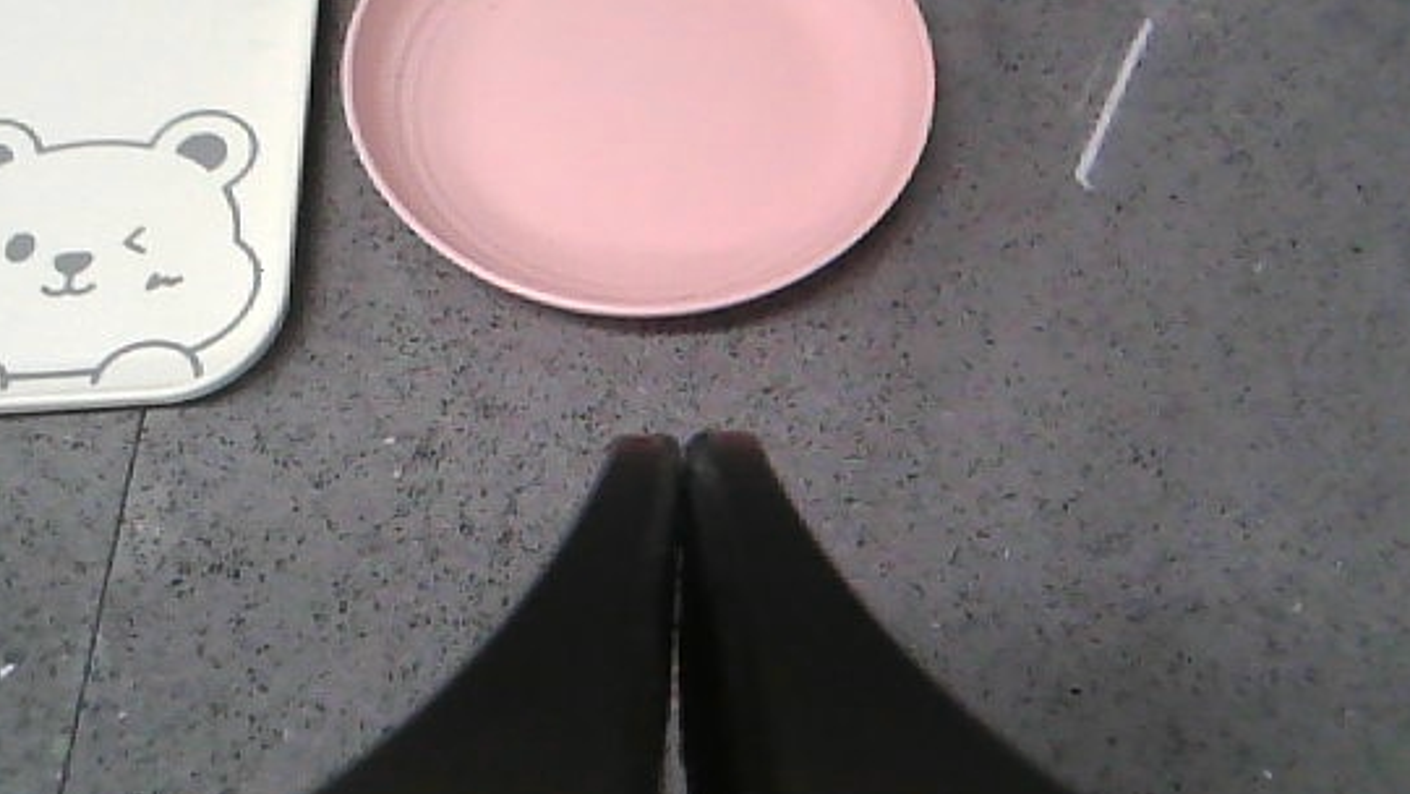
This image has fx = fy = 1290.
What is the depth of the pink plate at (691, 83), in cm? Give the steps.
Physical size ≈ 19.6 cm
Endpoints: (343, 83), (933, 83)
Size in the image = 933 - 343 = 590 px
Depth = focal length × physical size / size in the image = 1290 × 19.6 / 590 = 42.9 cm
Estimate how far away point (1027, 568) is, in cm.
37.4
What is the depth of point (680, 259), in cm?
41.4
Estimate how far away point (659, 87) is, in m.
0.45
